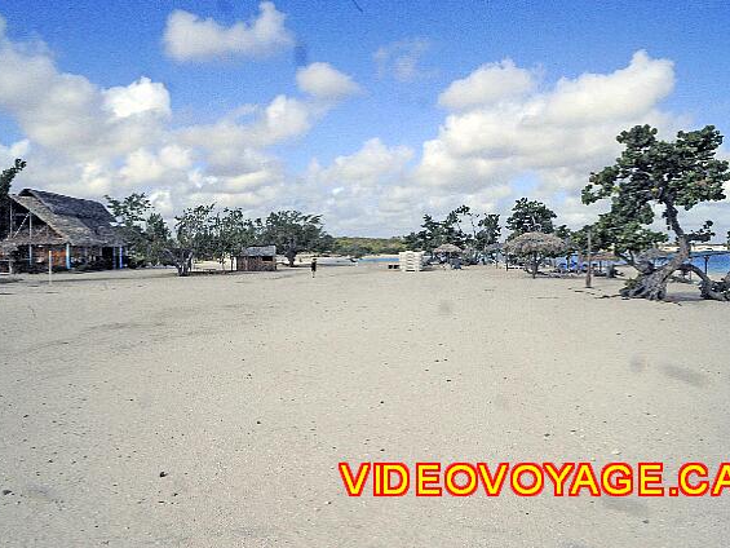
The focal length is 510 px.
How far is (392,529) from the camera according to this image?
3.17 m

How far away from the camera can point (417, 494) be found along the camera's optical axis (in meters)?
3.63

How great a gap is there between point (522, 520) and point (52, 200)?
46377mm

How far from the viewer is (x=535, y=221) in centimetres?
4456

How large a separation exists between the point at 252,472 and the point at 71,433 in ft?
6.73

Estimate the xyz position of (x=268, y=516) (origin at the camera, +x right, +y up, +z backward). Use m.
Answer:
(-0.63, -1.57, -3.31)

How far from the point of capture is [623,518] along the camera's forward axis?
328 centimetres

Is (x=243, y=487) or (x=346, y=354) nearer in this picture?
(x=243, y=487)

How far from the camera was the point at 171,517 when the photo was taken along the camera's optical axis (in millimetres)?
3293

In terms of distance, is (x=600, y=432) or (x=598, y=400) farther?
(x=598, y=400)

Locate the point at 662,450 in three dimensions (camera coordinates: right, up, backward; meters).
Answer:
(2.48, -1.47, -4.30)

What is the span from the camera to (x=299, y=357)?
7.88 metres

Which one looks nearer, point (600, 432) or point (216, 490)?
point (216, 490)

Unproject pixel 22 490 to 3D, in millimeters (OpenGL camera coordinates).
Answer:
(-2480, -1567, -3664)

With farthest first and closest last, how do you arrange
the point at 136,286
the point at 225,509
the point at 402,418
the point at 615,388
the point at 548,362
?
1. the point at 136,286
2. the point at 548,362
3. the point at 615,388
4. the point at 402,418
5. the point at 225,509

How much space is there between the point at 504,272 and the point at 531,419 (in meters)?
35.9

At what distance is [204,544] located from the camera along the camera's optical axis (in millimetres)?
3000

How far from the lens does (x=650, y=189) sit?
17.0 meters

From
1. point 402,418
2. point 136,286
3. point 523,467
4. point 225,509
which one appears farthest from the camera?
point 136,286

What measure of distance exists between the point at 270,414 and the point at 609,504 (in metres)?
3.19

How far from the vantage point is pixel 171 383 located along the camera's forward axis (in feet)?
21.2

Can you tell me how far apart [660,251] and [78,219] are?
142 ft

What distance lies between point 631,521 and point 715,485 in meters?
0.98
